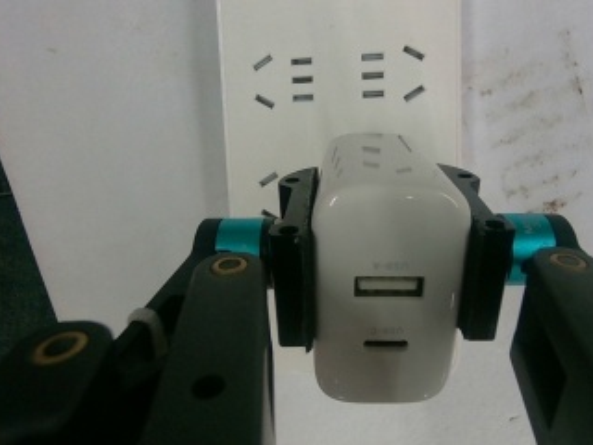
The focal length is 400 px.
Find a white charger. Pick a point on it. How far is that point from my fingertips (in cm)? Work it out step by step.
Where the fingertips would meet: pixel (374, 245), depth ≈ 11.2 cm
White charger: pixel (390, 208), depth ≈ 8.1 cm
Ahead = object depth − fingertip depth = 8.1 − 11.2 = -3.1 cm
Right of the fingertips ≈ 0.1 cm
Down from the fingertips ≈ -0.9 cm
Total distance = √(ahead² + right² + down²) = √((-3.1)² + 0.1² + (-0.9)²) = 3.2 cm
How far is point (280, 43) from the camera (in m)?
0.144
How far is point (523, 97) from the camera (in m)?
0.164
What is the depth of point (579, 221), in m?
0.167
